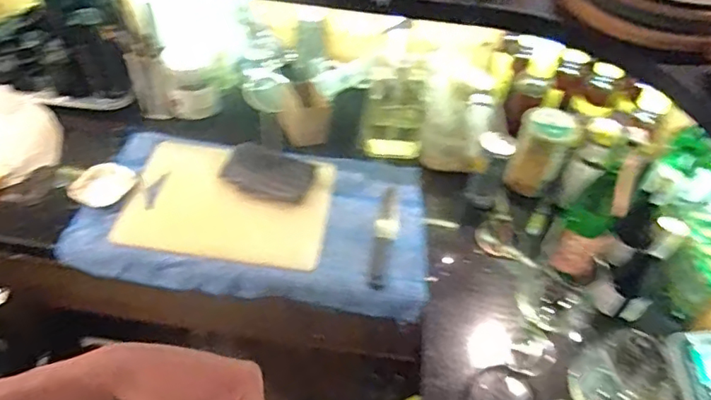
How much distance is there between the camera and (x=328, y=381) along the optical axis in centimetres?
106.6

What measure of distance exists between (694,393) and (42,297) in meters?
1.097

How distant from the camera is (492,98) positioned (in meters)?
1.060

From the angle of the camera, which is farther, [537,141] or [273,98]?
[273,98]

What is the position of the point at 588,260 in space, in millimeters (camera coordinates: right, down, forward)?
(369, 96, 857)

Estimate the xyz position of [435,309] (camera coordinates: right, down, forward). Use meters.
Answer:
(0.129, 0.178, 0.875)

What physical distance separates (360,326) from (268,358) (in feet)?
0.620

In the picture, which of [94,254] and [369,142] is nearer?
[94,254]

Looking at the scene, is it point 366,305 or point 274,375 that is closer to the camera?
point 366,305

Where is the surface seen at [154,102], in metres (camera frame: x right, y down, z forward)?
(-0.396, -0.193, 1.065)

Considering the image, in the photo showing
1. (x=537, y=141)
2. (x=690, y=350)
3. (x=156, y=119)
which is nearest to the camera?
(x=690, y=350)

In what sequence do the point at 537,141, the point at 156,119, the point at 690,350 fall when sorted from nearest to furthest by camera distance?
the point at 690,350, the point at 537,141, the point at 156,119

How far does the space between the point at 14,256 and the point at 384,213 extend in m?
0.679

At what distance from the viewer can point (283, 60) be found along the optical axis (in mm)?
1203

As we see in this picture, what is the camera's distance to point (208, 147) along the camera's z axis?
103.8 centimetres

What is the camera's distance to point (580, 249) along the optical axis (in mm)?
861

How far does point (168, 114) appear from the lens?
107.8 centimetres

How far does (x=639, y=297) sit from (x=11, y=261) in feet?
3.506

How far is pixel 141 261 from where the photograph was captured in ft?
2.877

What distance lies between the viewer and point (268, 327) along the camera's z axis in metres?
1.060

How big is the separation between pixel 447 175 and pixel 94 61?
2.352 feet

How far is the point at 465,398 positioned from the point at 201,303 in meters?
0.554

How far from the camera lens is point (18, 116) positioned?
0.988 meters
